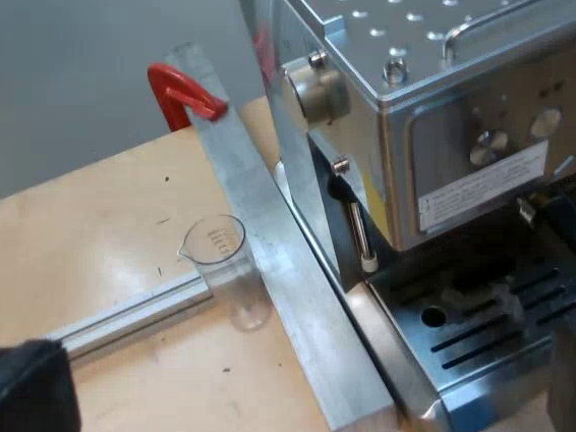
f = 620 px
What is the depth value of the point at x=2, y=306?
A) 0.336m
B) 0.645m
B) 0.645m
what's the real distance the point at x=2, y=306 to the point at x=181, y=348
A) 0.402m
B) 0.213m
C) 0.113m
D) 0.060m
B) 0.213m
Which one is deeper in the image, the point at x=181, y=348 or the point at x=513, y=312?
A) the point at x=181, y=348
B) the point at x=513, y=312
A) the point at x=181, y=348
How far is the point at x=207, y=389 from where the picture was taken?
A) 2.959m
B) 1.673m
C) 0.535m
D) 0.946m
C) 0.535m
Check whether the distance from the camera to the point at x=347, y=72 is below 0.56m.
A) Yes
B) No
A) Yes
Hey, which is nearer the camera, the point at x=527, y=19 or the point at x=492, y=208?
A) the point at x=527, y=19
B) the point at x=492, y=208
A) the point at x=527, y=19
In the actual world, the point at x=207, y=389 is how far from the point at x=513, y=312?
A) 0.263m
B) 0.377m
A) 0.263m
distance the point at x=492, y=208 and the point at x=347, y=72
A) 0.065m
B) 0.109m
B) 0.109m
